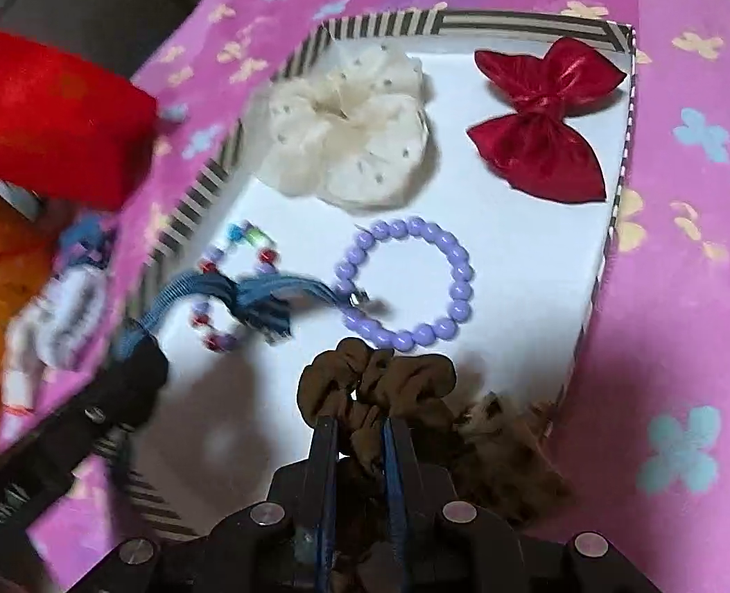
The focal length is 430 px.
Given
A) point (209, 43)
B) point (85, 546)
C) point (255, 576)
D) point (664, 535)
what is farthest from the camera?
point (209, 43)

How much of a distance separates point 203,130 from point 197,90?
8.8cm

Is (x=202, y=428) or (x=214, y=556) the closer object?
(x=214, y=556)

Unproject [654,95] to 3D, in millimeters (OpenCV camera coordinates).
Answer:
(166, -117, 184)

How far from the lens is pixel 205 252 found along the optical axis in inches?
9.76

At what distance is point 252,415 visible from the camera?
193 mm

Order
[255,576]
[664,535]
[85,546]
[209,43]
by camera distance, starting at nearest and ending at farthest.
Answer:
[255,576] → [664,535] → [85,546] → [209,43]

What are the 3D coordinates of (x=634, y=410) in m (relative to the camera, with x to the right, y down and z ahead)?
(0.101, 0.041, 0.133)

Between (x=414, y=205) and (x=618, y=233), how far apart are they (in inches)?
3.88

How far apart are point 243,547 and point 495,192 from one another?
18.2 centimetres

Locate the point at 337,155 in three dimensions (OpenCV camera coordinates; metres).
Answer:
(-0.014, -0.074, 0.214)

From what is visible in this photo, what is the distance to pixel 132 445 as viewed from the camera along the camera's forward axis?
0.214 meters

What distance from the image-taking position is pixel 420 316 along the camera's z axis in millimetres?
182

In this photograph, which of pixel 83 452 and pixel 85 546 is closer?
pixel 83 452

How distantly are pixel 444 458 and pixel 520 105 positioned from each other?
175mm

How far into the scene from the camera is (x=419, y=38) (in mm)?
255

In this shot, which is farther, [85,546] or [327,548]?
[85,546]

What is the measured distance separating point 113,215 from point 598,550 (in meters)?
0.409

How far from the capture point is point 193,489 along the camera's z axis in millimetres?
186

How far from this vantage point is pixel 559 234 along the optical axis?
17.5 cm

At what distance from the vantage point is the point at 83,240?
0.305 metres

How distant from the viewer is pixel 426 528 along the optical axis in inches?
2.87

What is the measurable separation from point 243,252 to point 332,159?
0.075m
